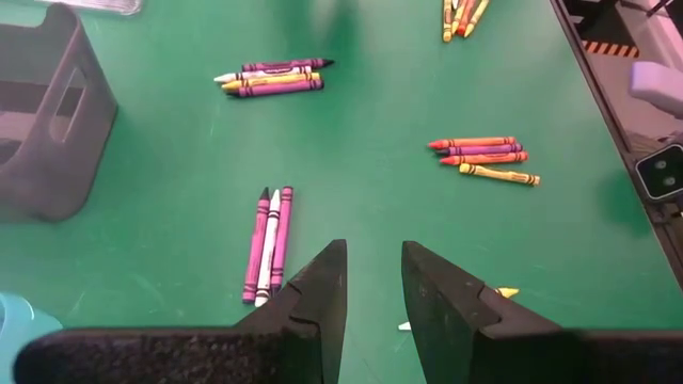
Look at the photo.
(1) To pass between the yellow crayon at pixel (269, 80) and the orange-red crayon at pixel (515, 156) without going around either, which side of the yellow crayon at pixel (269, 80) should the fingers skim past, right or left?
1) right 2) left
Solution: 1
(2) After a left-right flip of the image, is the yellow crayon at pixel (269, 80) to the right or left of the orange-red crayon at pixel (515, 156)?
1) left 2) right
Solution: 2
